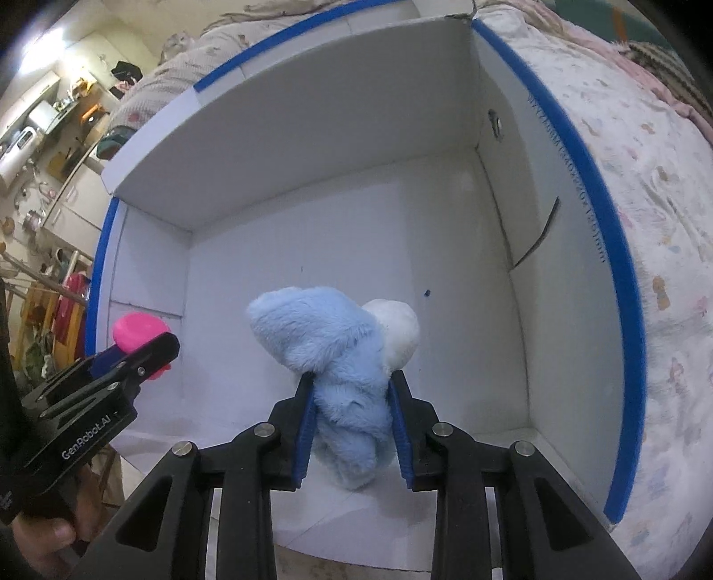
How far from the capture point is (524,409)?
145 millimetres

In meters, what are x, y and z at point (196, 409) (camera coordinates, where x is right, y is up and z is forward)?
(-0.164, -0.103, 0.235)

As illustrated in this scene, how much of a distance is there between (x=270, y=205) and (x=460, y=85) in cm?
19.6

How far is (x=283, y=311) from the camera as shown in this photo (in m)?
0.104

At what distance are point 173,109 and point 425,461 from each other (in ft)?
1.489

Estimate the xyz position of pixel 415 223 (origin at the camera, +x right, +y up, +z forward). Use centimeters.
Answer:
(4.4, 6.3, 18.9)

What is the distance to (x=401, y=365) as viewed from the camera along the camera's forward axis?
0.118 meters

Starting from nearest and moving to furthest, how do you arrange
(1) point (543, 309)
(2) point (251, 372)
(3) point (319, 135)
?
(1) point (543, 309) < (3) point (319, 135) < (2) point (251, 372)

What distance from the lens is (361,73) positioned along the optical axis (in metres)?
0.119

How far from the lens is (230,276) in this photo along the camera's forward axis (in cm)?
24.6

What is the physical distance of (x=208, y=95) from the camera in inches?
10.88

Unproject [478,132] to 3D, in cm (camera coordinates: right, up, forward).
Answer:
(9.4, 13.4, 16.1)

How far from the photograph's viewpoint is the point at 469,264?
6.76 inches

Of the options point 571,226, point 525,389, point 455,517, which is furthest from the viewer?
point 525,389

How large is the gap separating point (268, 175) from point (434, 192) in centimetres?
14.0

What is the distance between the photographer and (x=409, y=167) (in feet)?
0.649

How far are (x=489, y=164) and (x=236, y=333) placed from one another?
25.1cm

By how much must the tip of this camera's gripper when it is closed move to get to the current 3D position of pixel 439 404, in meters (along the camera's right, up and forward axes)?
(0.053, -0.025, 0.034)

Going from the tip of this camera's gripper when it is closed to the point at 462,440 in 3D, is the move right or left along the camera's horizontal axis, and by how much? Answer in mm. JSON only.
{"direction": "right", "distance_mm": 30}

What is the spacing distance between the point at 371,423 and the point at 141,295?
25.7cm

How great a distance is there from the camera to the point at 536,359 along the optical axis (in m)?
0.132

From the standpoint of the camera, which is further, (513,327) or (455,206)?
(455,206)

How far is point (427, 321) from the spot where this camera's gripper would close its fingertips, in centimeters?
7.2

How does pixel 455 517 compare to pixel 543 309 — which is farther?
pixel 543 309

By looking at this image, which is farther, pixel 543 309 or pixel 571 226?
pixel 543 309

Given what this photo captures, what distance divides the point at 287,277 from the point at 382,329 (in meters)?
0.131

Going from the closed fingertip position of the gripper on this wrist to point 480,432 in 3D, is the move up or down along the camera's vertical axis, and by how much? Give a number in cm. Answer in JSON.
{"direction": "down", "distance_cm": 4.3}
